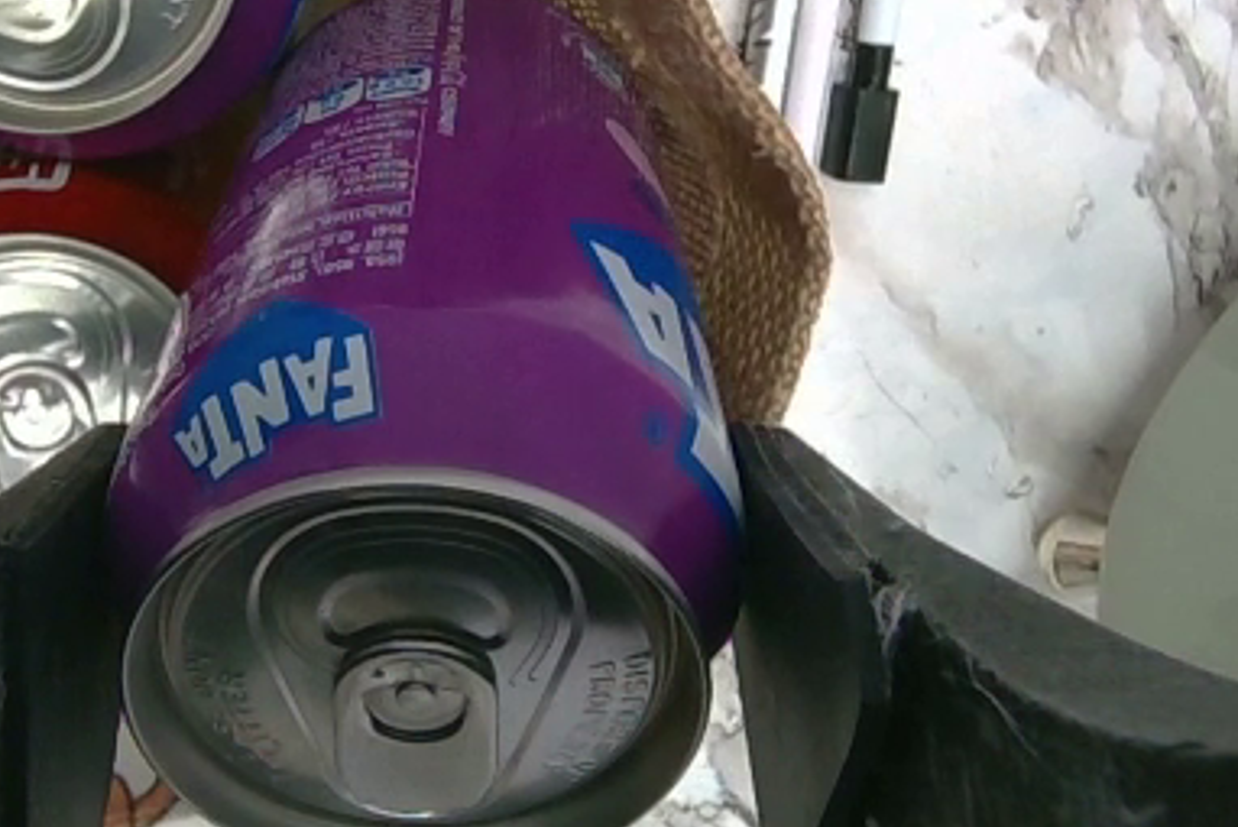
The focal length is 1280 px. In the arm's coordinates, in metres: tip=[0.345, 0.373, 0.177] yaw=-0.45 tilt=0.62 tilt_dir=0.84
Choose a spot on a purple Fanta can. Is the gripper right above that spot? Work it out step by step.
Purple Fanta can: at (429, 348)
Where the gripper would land: (440, 444)
Offset right in the image: about -0.006 m
Offset up in the image: about 0.023 m
Image right, in the arm's axes = (cos(yaw), sin(yaw)) = (cos(-0.45), sin(-0.45)) = (0.900, -0.435)
Image up, in the arm's axes = (-sin(yaw), cos(yaw)) = (0.435, 0.900)
Move = offset right * image right + offset up * image up = -0.006 * (0.900, -0.435) + 0.023 * (0.435, 0.900) = (0.005, 0.023) m
Target = tip + move = (0.345, 0.373) + (0.005, 0.023) = (0.350, 0.396) m
Length of the move = sqrt(0.005^2 + 0.023^2) = 0.024 m
Lined up (within 0.02 m)? 0.024 >= 0.02, so no
